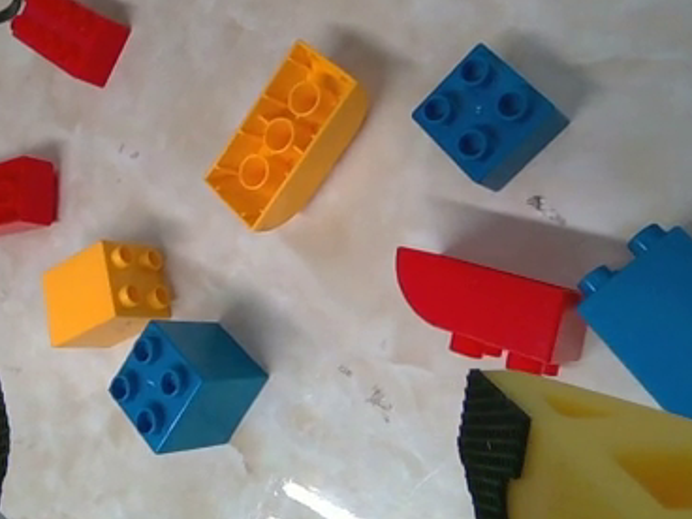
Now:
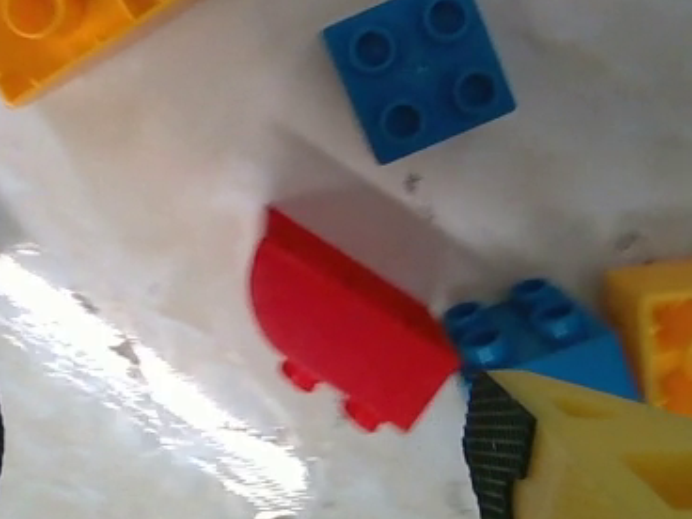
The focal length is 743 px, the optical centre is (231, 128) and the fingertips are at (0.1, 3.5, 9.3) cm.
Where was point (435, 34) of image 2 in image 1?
[469, 83]
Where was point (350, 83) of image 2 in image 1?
[435, 136]
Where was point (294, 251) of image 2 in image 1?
[425, 260]
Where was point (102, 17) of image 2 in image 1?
[289, 161]
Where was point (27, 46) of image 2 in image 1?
[255, 194]
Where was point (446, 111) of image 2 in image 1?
[500, 126]
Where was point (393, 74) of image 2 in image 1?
[457, 118]
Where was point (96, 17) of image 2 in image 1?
[286, 162]
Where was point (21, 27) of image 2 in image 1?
[250, 184]
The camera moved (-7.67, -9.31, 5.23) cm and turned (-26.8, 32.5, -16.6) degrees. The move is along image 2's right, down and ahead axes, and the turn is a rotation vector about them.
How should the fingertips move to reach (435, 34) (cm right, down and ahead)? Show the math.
Match in image 1: (469, 83)
Lens distortion: small
Without the rotation = (469, 83) rotated by (26.8, -32.5, 16.6) degrees = (97, -288)
Shift in x = 97 − 435 = -338 px
Pixels from centre = 97 − 231 = -134 px
Depth = (focal length × move right − pixels from centre × move ahead) / shift = (743 × (-7.67) − (-134) × 5.23) / (-338) = (-5698.81 − (-700.82)) / (-338) = -4997.99 / (-338) = 14.8 cm
Right of the camera = (x − centre x) × depth / focal length = (435 − 231) × 14.8 / 743 = 4.1 cm
Down from the camera = (y − centre y) × depth / focal length = (34 − 128) × 14.8 / 743 = -1.9 cm
From the fingertips = (right, down, depth) − fingertips = (4.1, -1.9, 14.8) − (0.1, 3.5, 9.3) = (4.0, -5.4, 5.5) cm
Between the fingers? no
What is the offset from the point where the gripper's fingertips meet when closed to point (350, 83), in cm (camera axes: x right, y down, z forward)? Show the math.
Match in image 1: (435, 136)
Lens distortion: small
Without the rotation = (435, 136) rotated by (26.8, -32.5, 16.6) degrees = (44, -243)
Shift in y = -243 − 83 = -326 px
Pixels from centre = -243 − 128 = -371 px
Depth = (focal length × move down − pixels from centre × move ahead) / shift = (743 × (-9.31) − (-371) × 5.23) / (-326) = (-6917.33 − (-1940.33)) / (-326) = -4977 / (-326) = 15.3 cm
Right of the camera = (x − centre x) × depth / focal length = (350 − 231) × 15.3 / 743 = 2.5 cm
Down from the camera = (y − centre y) × depth / focal length = (83 − 128) × 15.3 / 743 = -0.9 cm
From the fingertips = (right, down, depth) − fingertips = (2.5, -0.9, 15.3) − (0.1, 3.5, 9.3) = (2.4, -4.4, 6.0) cm
Between the fingers? no
